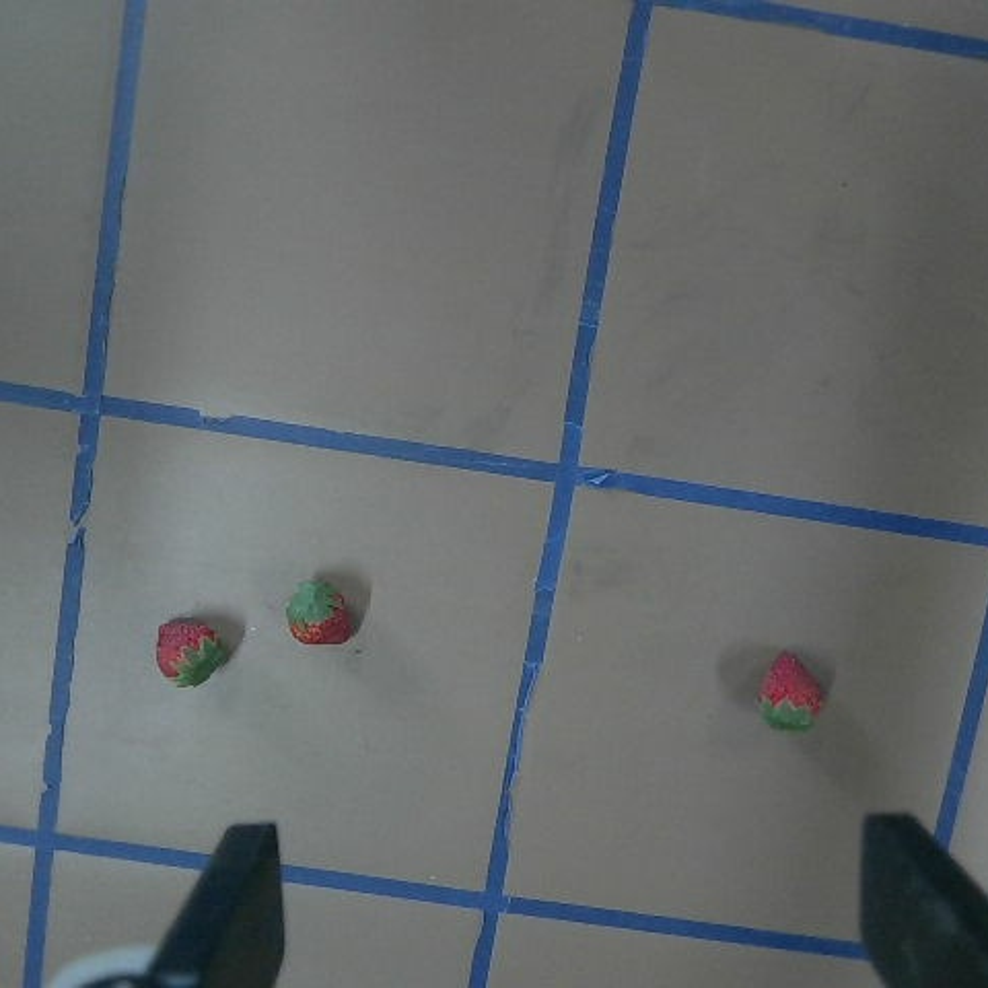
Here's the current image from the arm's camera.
Q: How far across, left or right, is the strawberry at 318,616 from the jaws, in centimetres? No need to be exact. Use a full sentence.
A: With respect to the gripper tips, the lateral displacement of the strawberry at 318,616 is 10cm left.
Q: Along the gripper's pointing direction, how far is the fingertip plane from the strawberry at 318,616, in centimetres? No need to be exact. Use a full sentence.
A: Measured along the approach axis, the fingertips are short of the strawberry at 318,616 by 31cm.
